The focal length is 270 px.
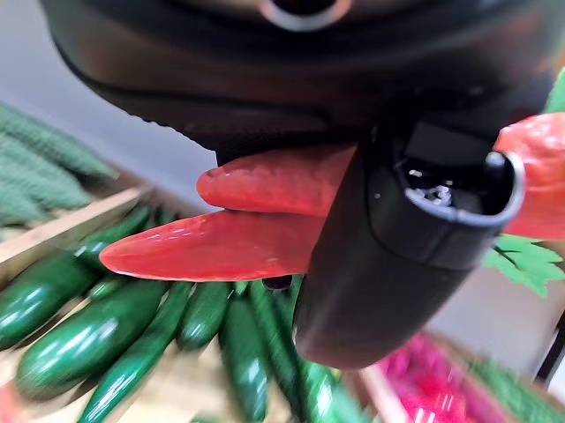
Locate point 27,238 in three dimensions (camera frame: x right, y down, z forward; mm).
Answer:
(-238, 15, 236)

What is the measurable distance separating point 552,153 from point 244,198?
0.101 meters

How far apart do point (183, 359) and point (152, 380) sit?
40 mm

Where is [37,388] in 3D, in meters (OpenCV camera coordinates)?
(-0.160, 0.103, 0.162)

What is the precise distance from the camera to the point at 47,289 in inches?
8.58

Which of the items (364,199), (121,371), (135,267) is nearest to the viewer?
(364,199)

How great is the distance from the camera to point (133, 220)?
407mm

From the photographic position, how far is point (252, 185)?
0.093 m

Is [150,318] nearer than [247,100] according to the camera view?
No

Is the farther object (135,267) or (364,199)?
(135,267)

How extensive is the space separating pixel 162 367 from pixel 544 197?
0.285 metres

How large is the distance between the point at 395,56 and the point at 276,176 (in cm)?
5.1

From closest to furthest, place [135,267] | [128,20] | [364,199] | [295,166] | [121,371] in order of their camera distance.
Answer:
[128,20] → [364,199] → [295,166] → [135,267] → [121,371]

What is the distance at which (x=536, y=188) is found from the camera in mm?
86

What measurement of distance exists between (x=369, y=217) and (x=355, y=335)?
39 millimetres

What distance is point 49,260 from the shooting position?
0.237 meters

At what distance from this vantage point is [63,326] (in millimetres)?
196

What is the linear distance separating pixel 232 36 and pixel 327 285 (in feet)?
0.205

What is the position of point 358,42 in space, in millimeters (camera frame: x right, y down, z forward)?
(10, -29, 44)

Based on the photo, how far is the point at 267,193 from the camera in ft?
0.301

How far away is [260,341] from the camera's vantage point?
0.300 metres

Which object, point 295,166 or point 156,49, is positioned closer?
point 156,49

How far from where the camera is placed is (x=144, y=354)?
22.0 cm
